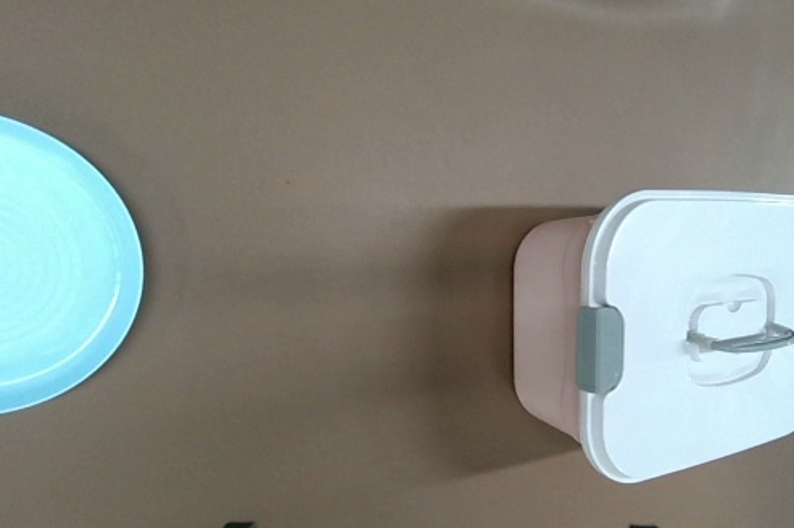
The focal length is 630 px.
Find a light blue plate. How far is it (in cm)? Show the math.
Pixel: (52, 261)
Edge pixels: (52, 137), (52, 396)
Size in pixels = 396 - 137 = 259 px
Physical size ≈ 16.6 cm
Distance = focal length * physical size / size in pixels = 630 * 16.6 / 259 = 40.4 cm
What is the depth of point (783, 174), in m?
0.81
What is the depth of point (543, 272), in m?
0.54
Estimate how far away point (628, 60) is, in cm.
64.3
